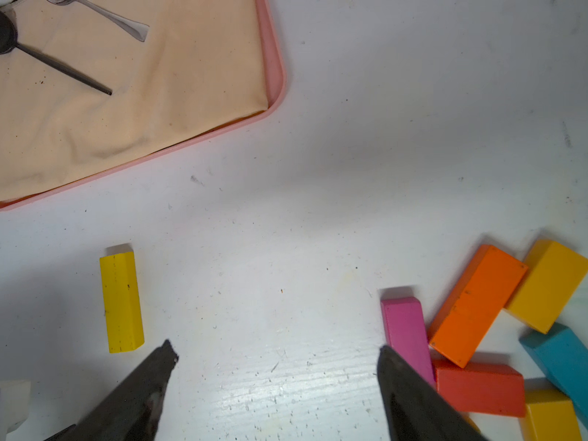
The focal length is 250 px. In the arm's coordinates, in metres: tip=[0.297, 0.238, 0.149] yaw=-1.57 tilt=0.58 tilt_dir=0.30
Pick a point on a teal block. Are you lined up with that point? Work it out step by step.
Teal block: at (556, 350)
Spot straight below the gripper: (297, 291)
Error right in the image ≈ 0.190 m
Error up in the image ≈ -0.029 m
Image right, in the arm's axes = (cos(yaw), sin(yaw)) = (cos(-1.57), sin(-1.57)) = (0.001, -1.000)
Image up, in the arm's axes = (-sin(yaw), cos(yaw)) = (1.000, 0.001)
Move = error right × image right + error up × image up = 0.190 × (0.001, -1.000) + (-0.029) × (1.000, 0.001) = (-0.029, -0.190) m
New position = tip + move = (0.297, 0.238) + (-0.029, -0.190) = (0.268, 0.048) m
Length of the move = √((-0.029)² + (-0.190)²) = 0.192 m
Lined up (within 0.02 m)? 0.192 ≥ 0.02, so no
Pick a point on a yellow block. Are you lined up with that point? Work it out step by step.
Yellow block: at (120, 290)
Spot straight below the gripper: (297, 291)
Error right in the image ≈ -0.175 m
Error up in the image ≈ -0.004 m
Image right, in the arm's axes = (cos(yaw), sin(yaw)) = (cos(-1.57), sin(-1.57)) = (0.001, -1.000)
Image up, in the arm's axes = (-sin(yaw), cos(yaw)) = (1.000, 0.001)
Move = error right × image right + error up × image up = -0.175 × (0.001, -1.000) + (-0.004) × (1.000, 0.001) = (-0.004, 0.175) m
New position = tip + move = (0.297, 0.238) + (-0.004, 0.175) = (0.293, 0.413) m
Length of the move = √((-0.004)² + 0.175²) = 0.175 m
Lined up (within 0.02 m)? 0.175 ≥ 0.02, so no
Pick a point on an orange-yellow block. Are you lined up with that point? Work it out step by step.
Orange-yellow block: at (493, 274)
Spot straight below the gripper: (297, 291)
Error right in the image ≈ 0.152 m
Error up in the image ≈ 0.020 m
Image right, in the arm's axes = (cos(yaw), sin(yaw)) = (cos(-1.57), sin(-1.57)) = (0.001, -1.000)
Image up, in the arm's axes = (-sin(yaw), cos(yaw)) = (1.000, 0.001)
Move = error right × image right + error up × image up = 0.152 × (0.001, -1.000) + 0.020 × (1.000, 0.001) = (0.020, -0.152) m
New position = tip + move = (0.297, 0.238) + (0.020, -0.152) = (0.317, 0.086) m
Length of the move = √(0.020² + (-0.152)²) = 0.153 m
Lined up (within 0.02 m)? 0.153 ≥ 0.02, so no
